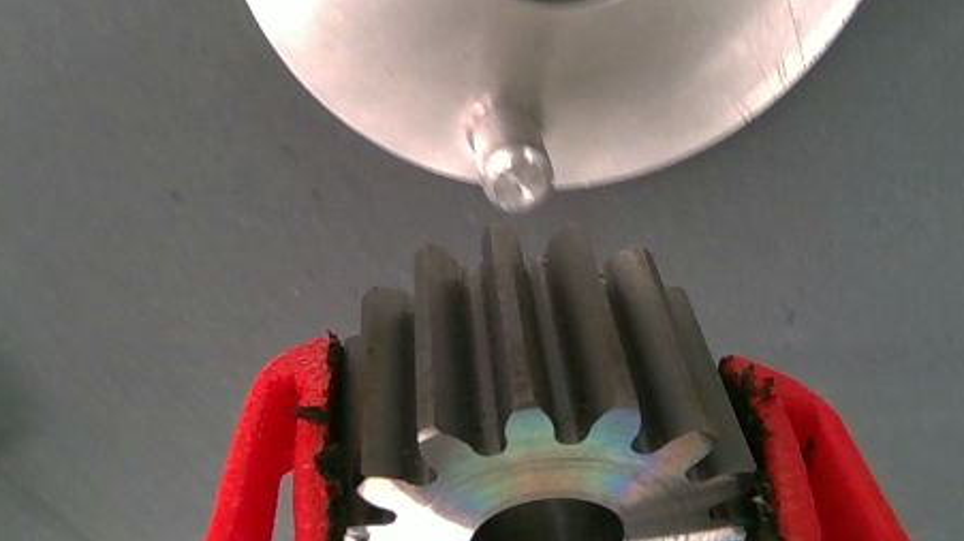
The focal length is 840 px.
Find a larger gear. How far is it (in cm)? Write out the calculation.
Position in the image: (552, 467)
Edge pixels: (349, 443), (742, 436)
Size in the image = sqrt((742 - 349)**2 + (443 - 436)**2) = 393 px
Real size ~ 3.7 cm
Distance = focal length * real size / size in the image = 840 * 3.7 / 393 = 7.9 cm
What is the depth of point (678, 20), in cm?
18.5
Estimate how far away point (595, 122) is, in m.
0.195
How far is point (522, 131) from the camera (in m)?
0.188
